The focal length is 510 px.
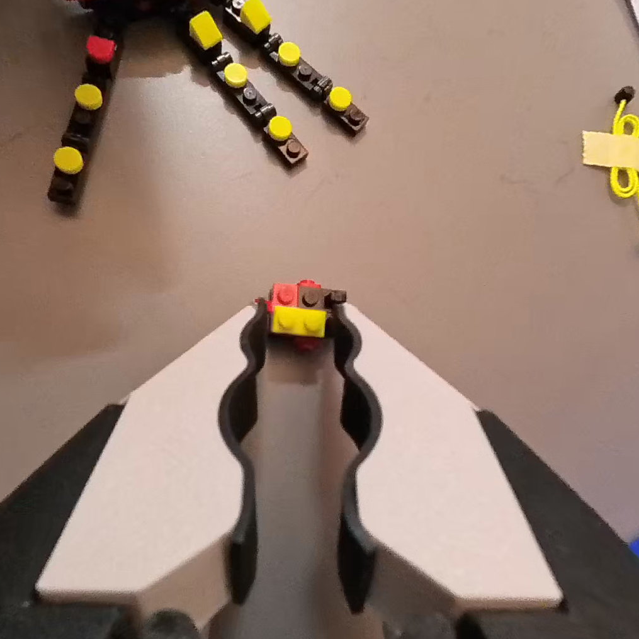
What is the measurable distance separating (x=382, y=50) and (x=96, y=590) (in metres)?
0.208

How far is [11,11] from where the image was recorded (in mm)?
176

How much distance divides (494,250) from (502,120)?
0.056 meters

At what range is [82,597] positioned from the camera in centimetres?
6.0

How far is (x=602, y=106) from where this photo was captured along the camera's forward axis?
0.225 m

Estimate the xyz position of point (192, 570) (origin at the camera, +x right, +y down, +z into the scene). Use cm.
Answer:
(-1.7, 3.3, 6.4)

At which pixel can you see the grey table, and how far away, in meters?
(451, 172), 0.199 meters

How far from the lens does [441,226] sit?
0.630ft

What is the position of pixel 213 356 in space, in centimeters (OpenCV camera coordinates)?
(-2.3, 0.8, 10.7)

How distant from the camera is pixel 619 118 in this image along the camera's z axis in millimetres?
222

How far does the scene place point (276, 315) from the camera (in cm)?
15.9

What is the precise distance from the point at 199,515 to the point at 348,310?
0.070 m

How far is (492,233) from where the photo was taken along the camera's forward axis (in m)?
0.196

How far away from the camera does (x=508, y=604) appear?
61 mm
